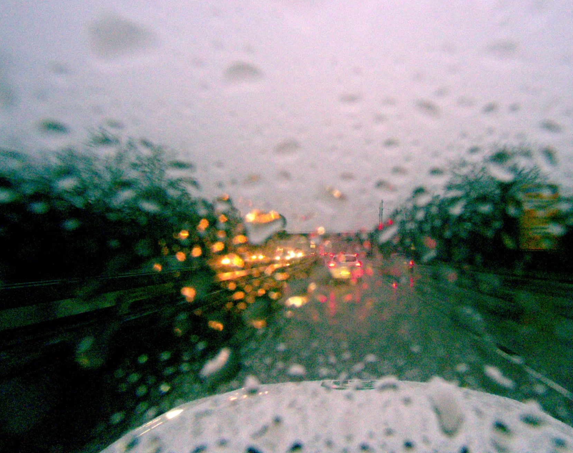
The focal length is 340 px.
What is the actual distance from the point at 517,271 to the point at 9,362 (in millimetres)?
23613

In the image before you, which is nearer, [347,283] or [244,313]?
[244,313]

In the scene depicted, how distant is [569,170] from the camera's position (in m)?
18.3

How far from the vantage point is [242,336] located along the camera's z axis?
20.3ft

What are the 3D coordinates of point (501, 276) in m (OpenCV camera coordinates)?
(13.96, 3.13, 19.72)

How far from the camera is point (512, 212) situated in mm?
19746

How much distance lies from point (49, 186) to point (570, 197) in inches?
1352

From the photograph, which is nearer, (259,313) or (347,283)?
(259,313)

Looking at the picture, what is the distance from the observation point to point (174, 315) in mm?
5750

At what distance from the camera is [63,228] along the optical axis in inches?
1060

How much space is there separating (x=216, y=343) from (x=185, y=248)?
43.0 meters

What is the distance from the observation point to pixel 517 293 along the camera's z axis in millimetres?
19086

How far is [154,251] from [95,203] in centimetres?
1042

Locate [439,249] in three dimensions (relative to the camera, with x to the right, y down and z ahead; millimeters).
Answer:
(22489, 3319, 46095)

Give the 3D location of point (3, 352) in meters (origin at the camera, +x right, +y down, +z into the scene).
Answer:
(-2.64, 1.20, 3.64)

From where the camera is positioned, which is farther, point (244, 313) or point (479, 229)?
point (479, 229)

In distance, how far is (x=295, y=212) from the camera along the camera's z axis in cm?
5063

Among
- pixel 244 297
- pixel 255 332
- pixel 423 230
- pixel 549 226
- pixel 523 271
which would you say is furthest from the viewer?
pixel 423 230

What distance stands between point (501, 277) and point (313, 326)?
18685mm

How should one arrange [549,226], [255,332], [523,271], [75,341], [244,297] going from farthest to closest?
[523,271]
[549,226]
[244,297]
[255,332]
[75,341]

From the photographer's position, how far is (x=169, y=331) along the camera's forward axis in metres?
6.17

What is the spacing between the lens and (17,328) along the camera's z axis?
364 cm

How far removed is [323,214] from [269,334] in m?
44.5
